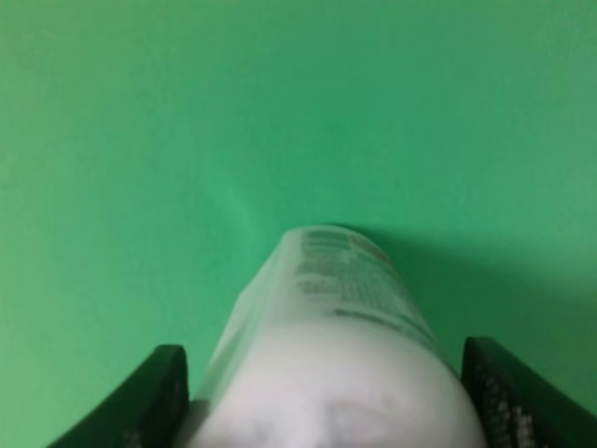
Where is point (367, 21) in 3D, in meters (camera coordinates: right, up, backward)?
(0.023, 0.072, -0.201)

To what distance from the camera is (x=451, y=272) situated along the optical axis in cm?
21.4

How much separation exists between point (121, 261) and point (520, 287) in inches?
5.92

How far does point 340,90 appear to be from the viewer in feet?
0.67

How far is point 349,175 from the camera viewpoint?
21.0 centimetres

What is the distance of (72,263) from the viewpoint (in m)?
0.22

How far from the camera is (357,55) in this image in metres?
0.20

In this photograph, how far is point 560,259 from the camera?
8.35 inches

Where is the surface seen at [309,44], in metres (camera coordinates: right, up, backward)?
(0.003, 0.064, -0.203)

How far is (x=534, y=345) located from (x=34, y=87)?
0.683ft

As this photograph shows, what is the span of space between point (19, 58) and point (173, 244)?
8.6 cm

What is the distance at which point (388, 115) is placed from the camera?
0.21 metres

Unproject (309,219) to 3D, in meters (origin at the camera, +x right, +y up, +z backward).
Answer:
(0.003, 0.002, -0.213)

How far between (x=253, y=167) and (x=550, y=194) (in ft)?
0.36

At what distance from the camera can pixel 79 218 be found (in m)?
0.21

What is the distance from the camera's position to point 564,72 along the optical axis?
0.20m

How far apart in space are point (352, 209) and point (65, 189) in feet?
0.35

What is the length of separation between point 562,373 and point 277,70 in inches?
6.16
